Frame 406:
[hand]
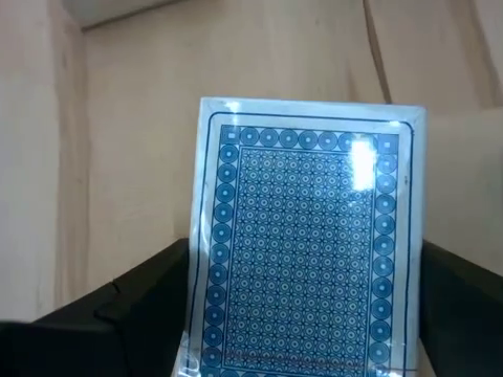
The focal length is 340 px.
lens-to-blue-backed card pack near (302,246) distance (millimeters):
89
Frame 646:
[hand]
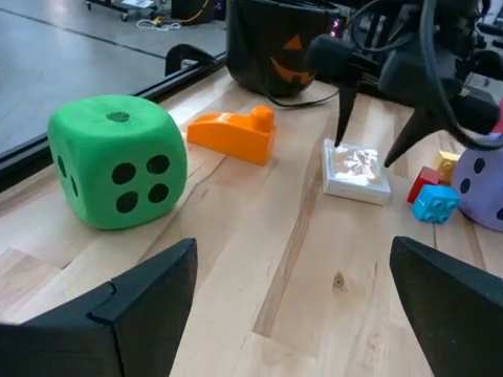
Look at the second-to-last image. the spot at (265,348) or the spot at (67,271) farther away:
spot at (67,271)
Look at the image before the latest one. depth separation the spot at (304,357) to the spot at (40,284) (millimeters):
29
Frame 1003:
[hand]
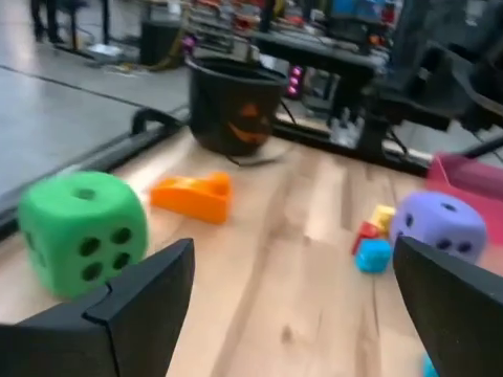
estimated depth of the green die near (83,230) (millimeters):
254
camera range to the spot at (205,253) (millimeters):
359
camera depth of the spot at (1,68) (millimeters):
3235
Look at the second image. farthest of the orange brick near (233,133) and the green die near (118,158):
orange brick
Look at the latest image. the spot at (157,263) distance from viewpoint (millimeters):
86
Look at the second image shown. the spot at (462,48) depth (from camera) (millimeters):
262
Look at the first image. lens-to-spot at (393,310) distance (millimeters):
85
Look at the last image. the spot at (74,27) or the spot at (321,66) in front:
spot at (321,66)
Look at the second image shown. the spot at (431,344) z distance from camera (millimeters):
84
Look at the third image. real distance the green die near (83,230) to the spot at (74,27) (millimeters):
4417
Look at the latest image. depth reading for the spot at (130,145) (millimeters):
511
